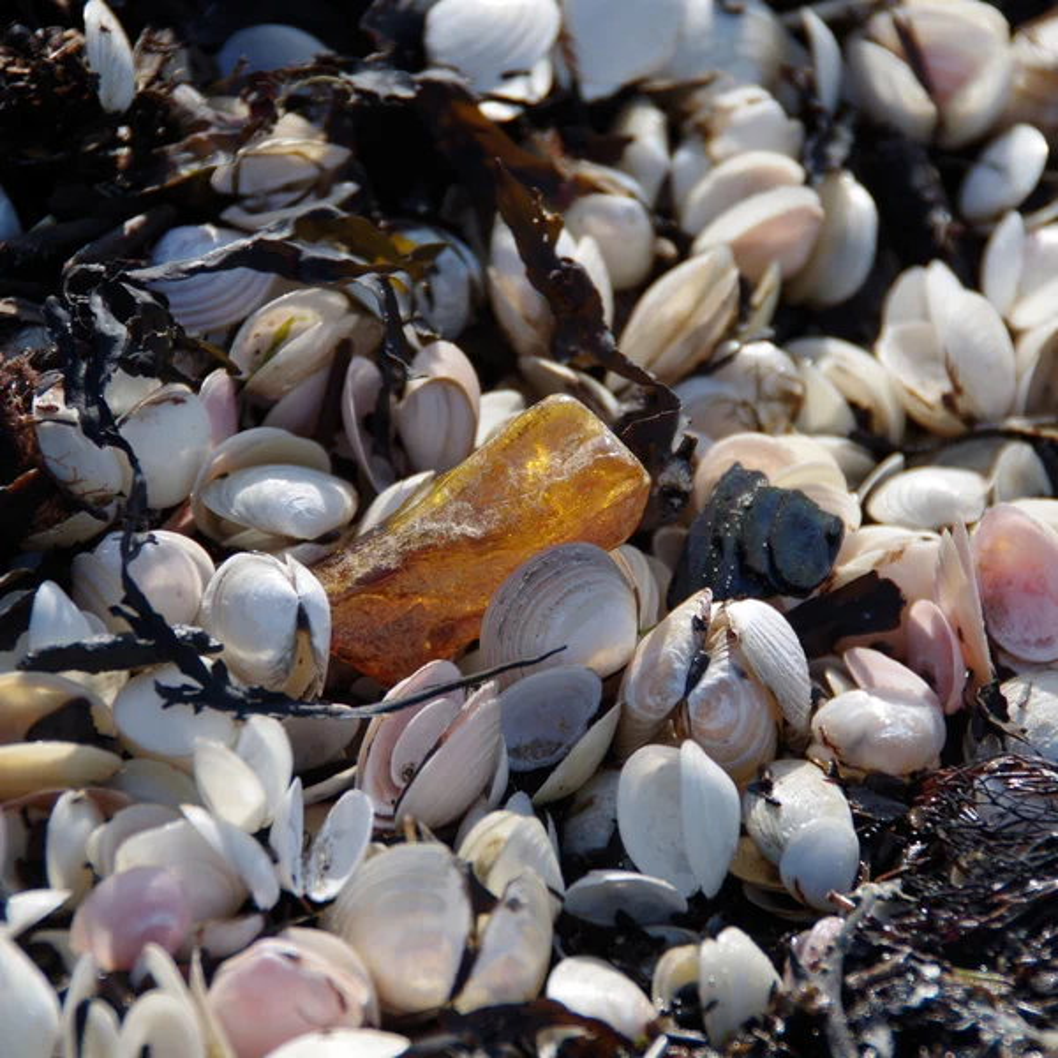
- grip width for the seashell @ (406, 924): 2 centimetres
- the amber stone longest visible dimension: 5 centimetres
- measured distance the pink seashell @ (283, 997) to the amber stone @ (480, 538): 7 centimetres
